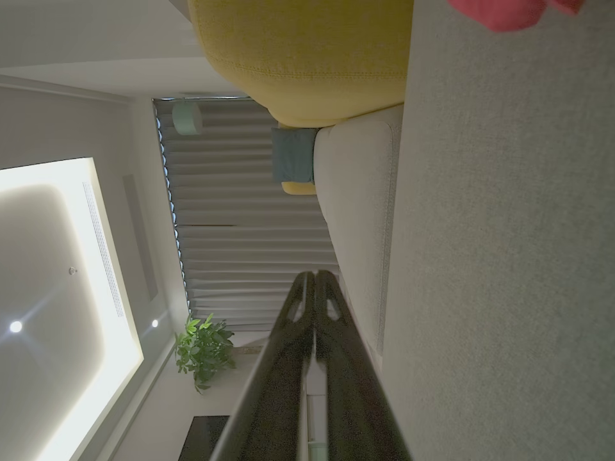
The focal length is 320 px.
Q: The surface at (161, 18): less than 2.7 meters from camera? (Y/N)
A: Y
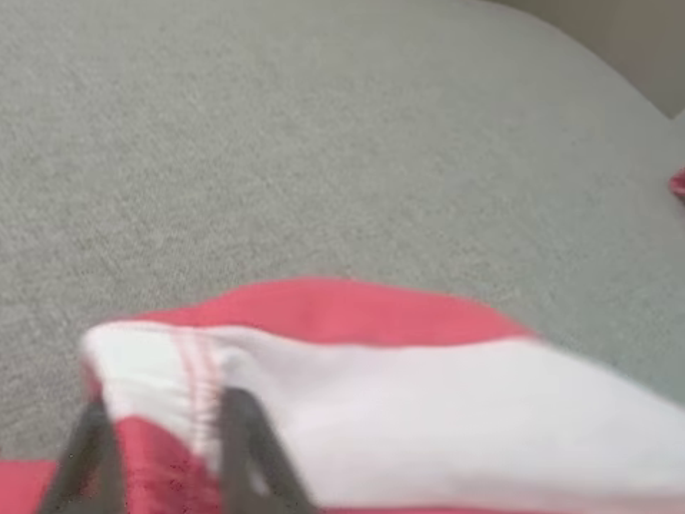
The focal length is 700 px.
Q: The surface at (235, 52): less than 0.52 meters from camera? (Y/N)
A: Y
